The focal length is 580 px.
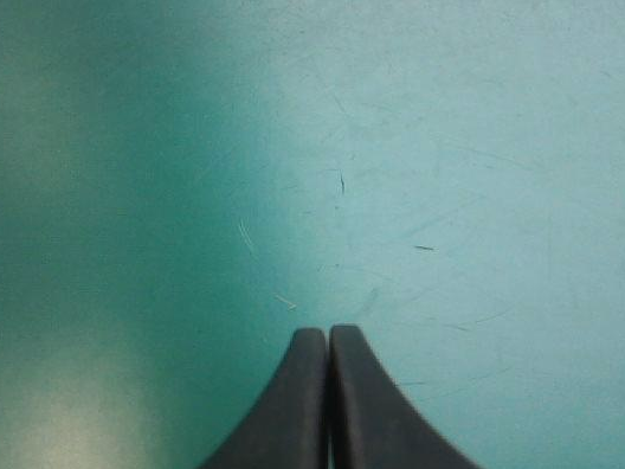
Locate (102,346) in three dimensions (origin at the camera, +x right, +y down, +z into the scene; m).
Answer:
(-0.098, 0.052, 0.278)

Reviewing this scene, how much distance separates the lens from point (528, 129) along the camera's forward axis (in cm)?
29.9

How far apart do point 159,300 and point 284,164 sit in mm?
91

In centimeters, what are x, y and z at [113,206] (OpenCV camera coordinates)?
(-9.9, -1.4, 29.5)

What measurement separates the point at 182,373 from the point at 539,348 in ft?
0.54

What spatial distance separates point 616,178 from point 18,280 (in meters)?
0.30

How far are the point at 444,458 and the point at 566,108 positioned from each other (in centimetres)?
27.2

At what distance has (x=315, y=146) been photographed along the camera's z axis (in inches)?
11.79

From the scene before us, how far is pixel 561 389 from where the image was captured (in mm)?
267

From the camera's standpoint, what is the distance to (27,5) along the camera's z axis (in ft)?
1.06

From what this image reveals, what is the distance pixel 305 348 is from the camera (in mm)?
105

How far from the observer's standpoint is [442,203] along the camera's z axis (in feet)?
0.95

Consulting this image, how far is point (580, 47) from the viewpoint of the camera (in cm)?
30.9

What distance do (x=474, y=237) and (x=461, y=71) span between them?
91mm

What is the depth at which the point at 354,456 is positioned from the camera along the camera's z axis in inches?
2.91

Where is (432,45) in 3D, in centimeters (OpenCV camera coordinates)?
(6.5, -10.2, 31.2)

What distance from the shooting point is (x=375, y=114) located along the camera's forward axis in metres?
0.30

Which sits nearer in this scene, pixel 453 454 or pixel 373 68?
pixel 453 454

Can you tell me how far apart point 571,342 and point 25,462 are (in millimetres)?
251

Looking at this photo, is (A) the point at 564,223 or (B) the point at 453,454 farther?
(A) the point at 564,223
